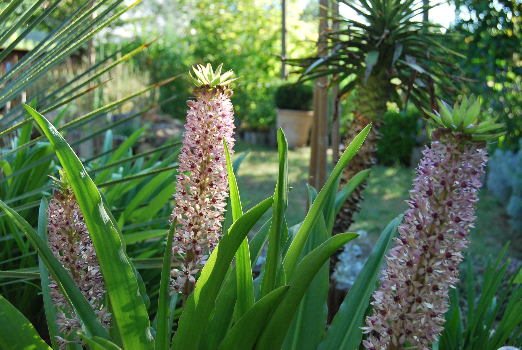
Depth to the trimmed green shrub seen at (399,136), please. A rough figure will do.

477 cm or so.

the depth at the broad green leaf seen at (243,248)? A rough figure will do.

Somewhere near 70 cm.

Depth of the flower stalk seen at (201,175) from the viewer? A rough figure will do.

It's 68 cm away.

